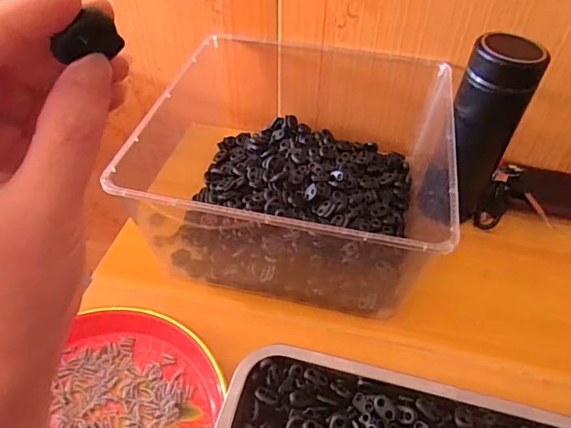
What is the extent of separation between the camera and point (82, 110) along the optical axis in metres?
0.15

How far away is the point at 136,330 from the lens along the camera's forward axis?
0.46 m

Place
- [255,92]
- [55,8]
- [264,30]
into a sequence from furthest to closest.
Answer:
[255,92]
[264,30]
[55,8]

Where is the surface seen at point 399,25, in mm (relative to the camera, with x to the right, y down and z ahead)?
(143, -236, 585)

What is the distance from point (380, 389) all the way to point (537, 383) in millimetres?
175

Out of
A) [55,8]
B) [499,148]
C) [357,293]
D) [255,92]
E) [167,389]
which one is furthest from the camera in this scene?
[255,92]

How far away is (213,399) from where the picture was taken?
0.41 metres

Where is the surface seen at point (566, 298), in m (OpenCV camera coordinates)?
(0.310, 0.093, 0.516)

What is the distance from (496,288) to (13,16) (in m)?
0.53

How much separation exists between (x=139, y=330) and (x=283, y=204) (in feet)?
0.65

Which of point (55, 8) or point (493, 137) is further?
point (493, 137)

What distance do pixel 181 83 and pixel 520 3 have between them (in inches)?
17.70

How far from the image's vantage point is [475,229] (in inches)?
22.87

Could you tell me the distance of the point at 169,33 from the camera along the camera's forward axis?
0.67m

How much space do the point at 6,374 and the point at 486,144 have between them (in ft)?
1.65

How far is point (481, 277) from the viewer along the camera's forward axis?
0.54 meters

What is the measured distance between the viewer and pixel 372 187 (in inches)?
22.36

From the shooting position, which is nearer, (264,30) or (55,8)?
(55,8)

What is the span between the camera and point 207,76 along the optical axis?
2.213 ft

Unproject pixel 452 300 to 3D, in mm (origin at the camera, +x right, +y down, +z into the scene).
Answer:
(189, 97, 529)

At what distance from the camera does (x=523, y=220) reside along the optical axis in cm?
58.4

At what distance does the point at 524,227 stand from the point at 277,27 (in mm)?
406

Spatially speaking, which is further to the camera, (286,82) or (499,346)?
(286,82)
